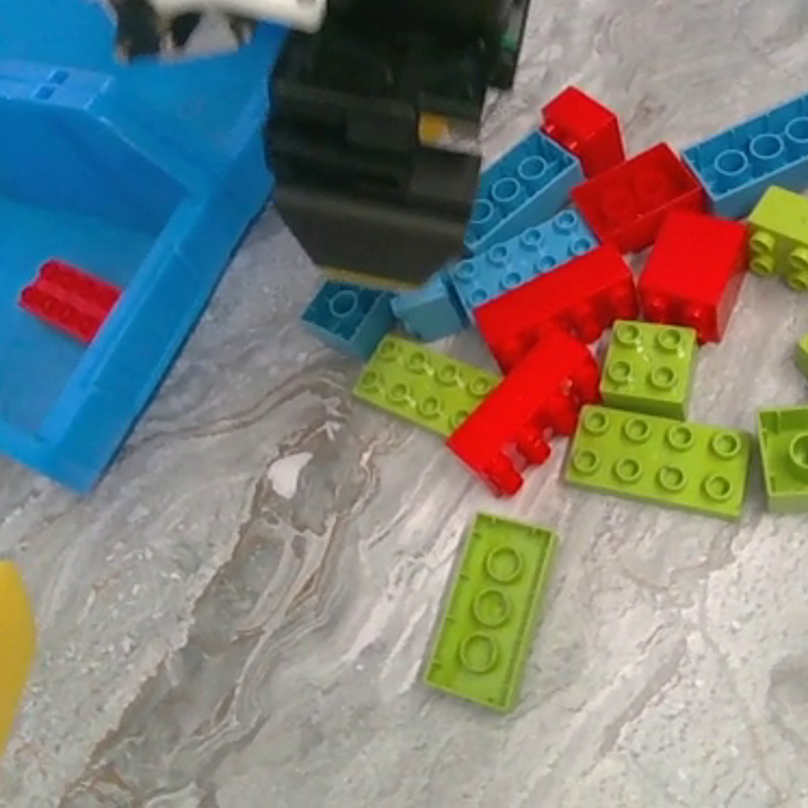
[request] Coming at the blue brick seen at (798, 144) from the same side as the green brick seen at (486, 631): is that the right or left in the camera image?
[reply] left
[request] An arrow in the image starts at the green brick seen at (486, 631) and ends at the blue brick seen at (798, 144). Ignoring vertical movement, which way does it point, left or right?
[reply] right
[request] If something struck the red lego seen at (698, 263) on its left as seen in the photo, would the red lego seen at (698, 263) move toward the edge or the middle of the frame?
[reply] the edge
